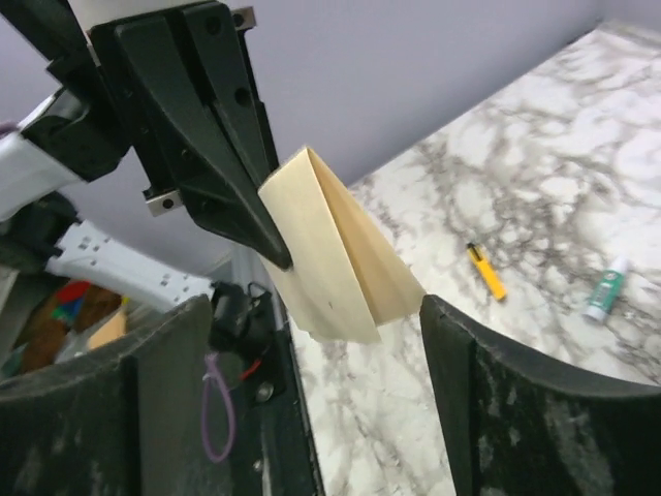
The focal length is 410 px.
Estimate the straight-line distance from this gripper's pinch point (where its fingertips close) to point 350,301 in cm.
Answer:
1.7

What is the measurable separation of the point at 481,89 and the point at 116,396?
0.85 m

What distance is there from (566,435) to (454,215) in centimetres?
59.9

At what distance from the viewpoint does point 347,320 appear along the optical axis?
16.8 cm

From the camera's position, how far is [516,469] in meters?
0.07

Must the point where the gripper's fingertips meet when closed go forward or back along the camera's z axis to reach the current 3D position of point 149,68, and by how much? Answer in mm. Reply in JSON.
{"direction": "forward", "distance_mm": 24}

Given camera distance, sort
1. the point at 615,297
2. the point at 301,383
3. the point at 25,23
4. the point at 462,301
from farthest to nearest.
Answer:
1. the point at 301,383
2. the point at 462,301
3. the point at 615,297
4. the point at 25,23

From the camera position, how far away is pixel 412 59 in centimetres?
71.3

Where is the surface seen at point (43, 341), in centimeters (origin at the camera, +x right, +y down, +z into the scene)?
(-165.2, 51.6, 228.0)

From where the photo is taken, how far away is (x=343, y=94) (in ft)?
2.38

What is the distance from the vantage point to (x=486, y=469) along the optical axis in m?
0.09

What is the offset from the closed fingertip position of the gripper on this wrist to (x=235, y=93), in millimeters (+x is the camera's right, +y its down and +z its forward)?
(-41, -94, 42)

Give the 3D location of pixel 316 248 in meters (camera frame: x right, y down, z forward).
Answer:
(-0.007, -0.001, 0.162)

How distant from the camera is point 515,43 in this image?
0.74 meters

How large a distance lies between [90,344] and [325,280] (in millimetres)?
998

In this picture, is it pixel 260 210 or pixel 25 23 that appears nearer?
pixel 260 210

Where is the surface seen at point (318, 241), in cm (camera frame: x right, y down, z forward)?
(-0.6, -0.4, 15.9)

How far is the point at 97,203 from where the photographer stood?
756mm

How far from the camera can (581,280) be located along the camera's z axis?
1.560ft

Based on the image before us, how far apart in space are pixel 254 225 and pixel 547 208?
498 mm

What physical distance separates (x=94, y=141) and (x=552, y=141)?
608 millimetres

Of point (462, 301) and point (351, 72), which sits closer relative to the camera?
point (462, 301)

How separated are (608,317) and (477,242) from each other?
7.53 inches

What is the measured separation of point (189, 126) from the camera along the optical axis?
7.10 inches

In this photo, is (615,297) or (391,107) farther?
(391,107)

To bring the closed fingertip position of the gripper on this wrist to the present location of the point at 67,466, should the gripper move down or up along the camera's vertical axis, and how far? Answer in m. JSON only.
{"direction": "down", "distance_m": 0.017}

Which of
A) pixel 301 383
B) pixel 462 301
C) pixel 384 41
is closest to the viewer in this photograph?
pixel 462 301
